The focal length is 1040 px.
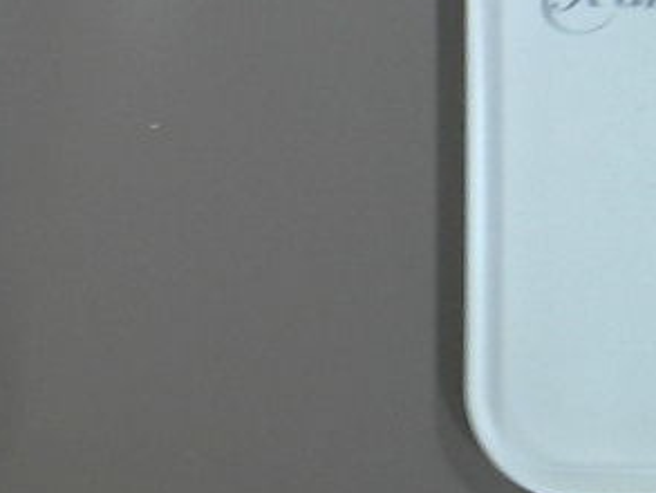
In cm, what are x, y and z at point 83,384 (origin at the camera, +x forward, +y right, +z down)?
(33.7, -8.0, 4.6)

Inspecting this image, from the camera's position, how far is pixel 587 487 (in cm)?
34.7

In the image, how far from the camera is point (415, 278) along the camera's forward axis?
357 mm

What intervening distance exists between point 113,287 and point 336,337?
0.252ft

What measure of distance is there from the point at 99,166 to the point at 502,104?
0.460 ft

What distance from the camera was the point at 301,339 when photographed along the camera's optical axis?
34.9 centimetres

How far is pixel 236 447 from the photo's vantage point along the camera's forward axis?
340 millimetres

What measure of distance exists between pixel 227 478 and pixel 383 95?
141 mm

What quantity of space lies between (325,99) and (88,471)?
0.150 meters

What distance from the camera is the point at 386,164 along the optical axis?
0.363 m

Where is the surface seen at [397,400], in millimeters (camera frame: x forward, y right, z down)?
(349, 23, 51)

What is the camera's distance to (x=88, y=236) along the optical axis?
0.346m

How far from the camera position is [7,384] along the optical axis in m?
0.334

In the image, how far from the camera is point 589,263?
0.365 meters

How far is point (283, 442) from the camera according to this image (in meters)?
0.342

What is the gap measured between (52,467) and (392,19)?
7.58 inches

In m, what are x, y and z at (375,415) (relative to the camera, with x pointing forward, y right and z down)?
(0.348, 0.015, 0.056)

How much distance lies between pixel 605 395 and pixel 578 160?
80 mm
